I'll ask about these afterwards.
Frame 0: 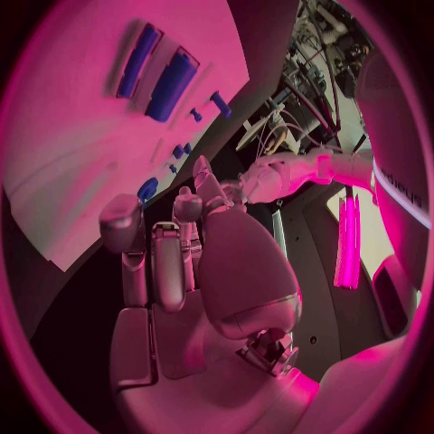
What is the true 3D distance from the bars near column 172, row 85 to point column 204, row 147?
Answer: 39.4cm.
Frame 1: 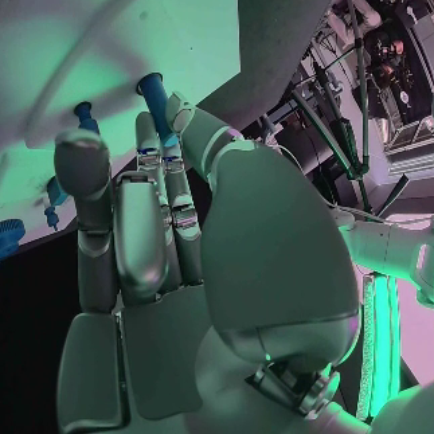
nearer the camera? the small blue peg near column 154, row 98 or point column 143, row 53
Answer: Point column 143, row 53.
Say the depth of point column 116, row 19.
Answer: 5.7cm.
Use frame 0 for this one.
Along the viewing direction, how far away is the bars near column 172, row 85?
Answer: 8.3cm.
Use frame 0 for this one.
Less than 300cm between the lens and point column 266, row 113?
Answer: Yes.
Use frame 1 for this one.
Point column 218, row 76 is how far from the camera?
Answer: 18.0cm.
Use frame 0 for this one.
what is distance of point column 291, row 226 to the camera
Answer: 241.1cm.
